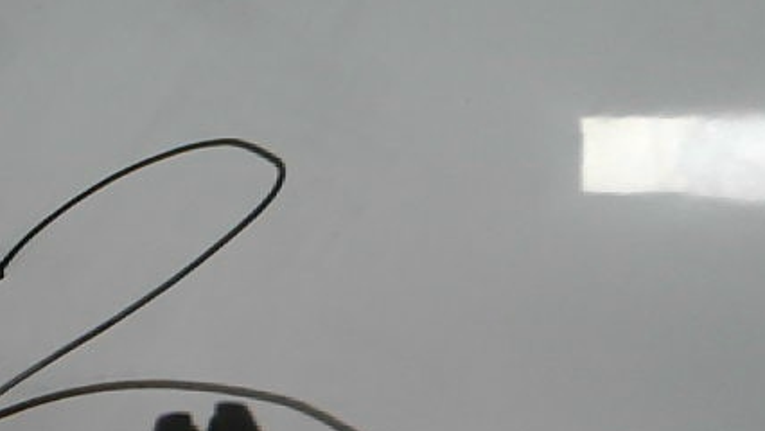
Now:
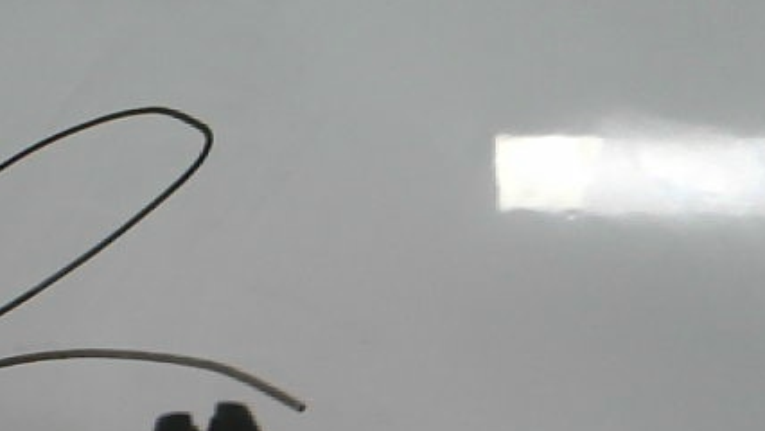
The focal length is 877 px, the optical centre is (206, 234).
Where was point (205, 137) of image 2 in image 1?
[278, 170]
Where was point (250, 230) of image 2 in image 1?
[322, 264]
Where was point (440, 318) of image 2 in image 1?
[514, 358]
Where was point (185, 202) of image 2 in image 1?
[258, 234]
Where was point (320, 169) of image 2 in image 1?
[392, 204]
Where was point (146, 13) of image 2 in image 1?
[219, 45]
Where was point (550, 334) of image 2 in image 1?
[626, 378]
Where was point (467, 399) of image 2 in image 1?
out of view
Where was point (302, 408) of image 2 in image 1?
out of view
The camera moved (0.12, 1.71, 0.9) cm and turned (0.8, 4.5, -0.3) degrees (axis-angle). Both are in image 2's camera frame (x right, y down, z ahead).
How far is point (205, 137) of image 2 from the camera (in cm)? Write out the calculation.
In image 1: (278, 170)
Lens distortion: small
With the camera's turn undone = (278, 170) rotated by (-0.8, -4.5, 0.3) degrees = (209, 183)
Disparity in y = 183 - 137 = 46 px
Pixels from centre = 183 - 234 = -51 px
Depth = (focal length * move down - pixels from centre * move ahead) / disparity = (877 * 1.71 - (-51) * 0.9) / 46 = (1499.67 - (-45.9)) / 46 = 1545.57 / 46 = 33.6 cm
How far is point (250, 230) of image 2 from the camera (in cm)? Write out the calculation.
In image 1: (322, 264)
Lens distortion: small
With the camera's turn undone = (322, 264) rotated by (-0.8, -4.5, 0.3) degrees = (252, 276)
Disparity in y = 276 - 230 = 46 px
Pixels from centre = 276 - 234 = 42 px
Depth = (focal length * move down - pixels from centre * move ahead) / disparity = (877 * 1.71 - 42 * 0.9) / 46 = (1499.67 - 37.8) / 46 = 1461.87 / 46 = 31.8 cm
